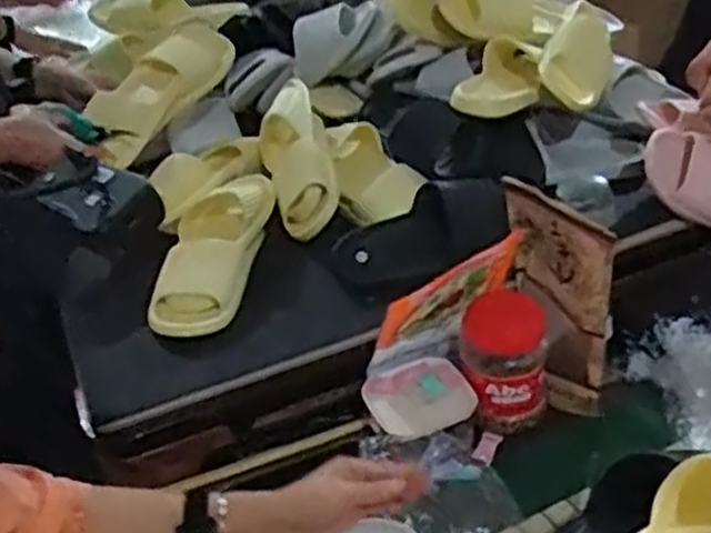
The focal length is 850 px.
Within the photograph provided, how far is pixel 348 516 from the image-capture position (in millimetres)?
733

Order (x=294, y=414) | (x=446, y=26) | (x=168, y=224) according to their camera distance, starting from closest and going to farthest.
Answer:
1. (x=294, y=414)
2. (x=168, y=224)
3. (x=446, y=26)

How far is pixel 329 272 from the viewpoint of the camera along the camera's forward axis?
1.02 metres

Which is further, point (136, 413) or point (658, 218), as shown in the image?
point (658, 218)

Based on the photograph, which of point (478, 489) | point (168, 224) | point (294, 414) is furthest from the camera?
point (168, 224)

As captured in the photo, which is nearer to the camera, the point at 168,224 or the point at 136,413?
the point at 136,413

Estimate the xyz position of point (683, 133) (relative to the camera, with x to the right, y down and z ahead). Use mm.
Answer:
(394, -159, 1022)

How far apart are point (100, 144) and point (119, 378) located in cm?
30.9

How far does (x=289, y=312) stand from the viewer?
1005mm

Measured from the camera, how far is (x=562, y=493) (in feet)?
2.79

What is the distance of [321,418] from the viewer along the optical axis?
0.97 meters

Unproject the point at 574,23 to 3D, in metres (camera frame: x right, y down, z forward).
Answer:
(0.294, -0.326, 1.141)

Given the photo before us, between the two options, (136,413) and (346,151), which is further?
(346,151)

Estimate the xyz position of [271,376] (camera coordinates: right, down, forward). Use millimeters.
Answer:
(-90, 119, 913)

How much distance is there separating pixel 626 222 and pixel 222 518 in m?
0.62

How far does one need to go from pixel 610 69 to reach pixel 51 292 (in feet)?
2.51

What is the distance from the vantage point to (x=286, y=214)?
1078 millimetres

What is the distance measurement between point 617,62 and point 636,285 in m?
0.35

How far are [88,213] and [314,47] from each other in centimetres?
82.0

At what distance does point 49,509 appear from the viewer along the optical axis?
0.68 metres

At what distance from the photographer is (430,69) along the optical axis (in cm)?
118.3

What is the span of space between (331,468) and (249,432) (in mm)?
182

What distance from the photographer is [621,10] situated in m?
2.58
